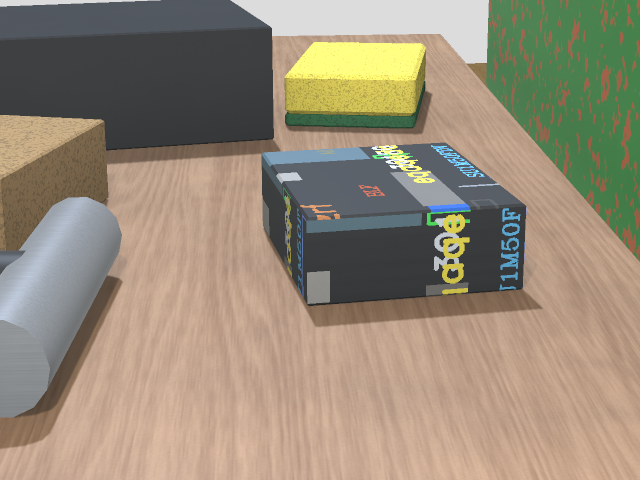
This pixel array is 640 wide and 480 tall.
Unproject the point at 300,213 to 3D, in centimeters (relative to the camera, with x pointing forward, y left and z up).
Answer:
(40.6, 0.6, 0.8)

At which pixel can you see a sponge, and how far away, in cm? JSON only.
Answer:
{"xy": [356, 85], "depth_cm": 63.3}

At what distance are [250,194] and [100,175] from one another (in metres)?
0.06

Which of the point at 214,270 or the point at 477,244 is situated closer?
the point at 477,244

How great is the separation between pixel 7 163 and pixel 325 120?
0.22 meters

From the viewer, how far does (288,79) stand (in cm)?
63.6

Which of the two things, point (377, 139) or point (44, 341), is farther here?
point (377, 139)

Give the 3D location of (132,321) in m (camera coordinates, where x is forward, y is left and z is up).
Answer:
(0.394, 0.056, -0.024)

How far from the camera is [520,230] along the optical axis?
41.2 centimetres

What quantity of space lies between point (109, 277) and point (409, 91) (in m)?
0.24

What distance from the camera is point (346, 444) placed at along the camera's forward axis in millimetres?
316

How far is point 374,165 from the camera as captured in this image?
1.496 feet

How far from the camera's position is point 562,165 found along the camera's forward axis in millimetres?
709

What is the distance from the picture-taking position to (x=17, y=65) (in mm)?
576

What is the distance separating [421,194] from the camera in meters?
0.42

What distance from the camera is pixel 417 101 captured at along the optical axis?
0.65 metres

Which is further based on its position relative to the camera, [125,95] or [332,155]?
[125,95]
